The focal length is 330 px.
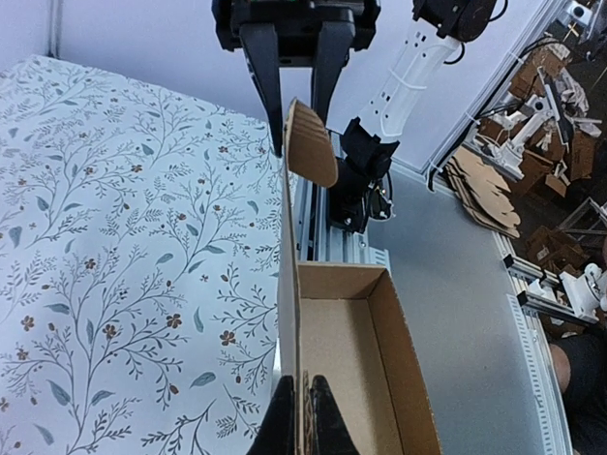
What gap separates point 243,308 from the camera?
38.4 cm

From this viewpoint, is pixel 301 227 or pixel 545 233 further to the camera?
pixel 545 233

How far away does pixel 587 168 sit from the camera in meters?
3.229

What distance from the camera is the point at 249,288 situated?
1.331 ft

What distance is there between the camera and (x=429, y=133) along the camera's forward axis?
29.17 inches

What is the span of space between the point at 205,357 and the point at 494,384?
45.9 cm

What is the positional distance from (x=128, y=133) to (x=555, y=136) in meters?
4.526

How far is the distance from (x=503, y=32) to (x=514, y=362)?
2.224 feet

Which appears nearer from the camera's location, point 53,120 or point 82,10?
point 53,120

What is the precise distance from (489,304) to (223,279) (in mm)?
513

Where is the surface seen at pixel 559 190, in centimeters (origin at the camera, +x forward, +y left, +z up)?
(351.3, -344.5, 48.0)

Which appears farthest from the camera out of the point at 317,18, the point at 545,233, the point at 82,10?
the point at 545,233

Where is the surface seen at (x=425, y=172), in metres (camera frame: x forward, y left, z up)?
(0.805, -0.315, 0.140)

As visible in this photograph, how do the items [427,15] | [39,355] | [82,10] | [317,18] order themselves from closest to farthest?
[317,18] → [39,355] → [427,15] → [82,10]

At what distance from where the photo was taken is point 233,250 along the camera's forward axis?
435 mm

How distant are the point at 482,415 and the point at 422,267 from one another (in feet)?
0.922

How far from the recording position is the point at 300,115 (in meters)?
0.171

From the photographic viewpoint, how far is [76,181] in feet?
1.287

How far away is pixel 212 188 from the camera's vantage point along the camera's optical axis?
1.618 feet

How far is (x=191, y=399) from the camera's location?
29.0 centimetres

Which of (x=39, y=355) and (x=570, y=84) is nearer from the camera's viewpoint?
(x=39, y=355)

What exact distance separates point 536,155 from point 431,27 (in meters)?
4.049

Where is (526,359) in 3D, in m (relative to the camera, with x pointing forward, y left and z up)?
(0.518, -0.442, -0.265)
